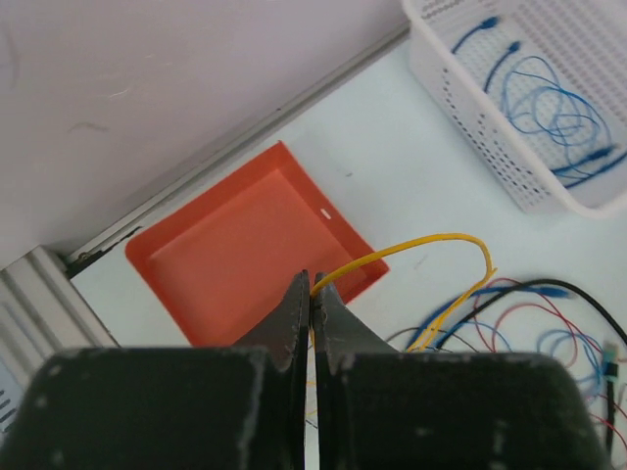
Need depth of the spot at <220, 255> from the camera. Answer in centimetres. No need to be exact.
43 cm
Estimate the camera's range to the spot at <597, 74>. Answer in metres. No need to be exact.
0.52 m
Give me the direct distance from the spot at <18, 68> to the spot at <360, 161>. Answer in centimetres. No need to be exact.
34 cm
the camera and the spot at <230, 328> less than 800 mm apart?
yes
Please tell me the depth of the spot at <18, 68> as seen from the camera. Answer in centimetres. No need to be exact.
25 cm
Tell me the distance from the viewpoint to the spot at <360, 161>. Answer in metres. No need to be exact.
0.49 m
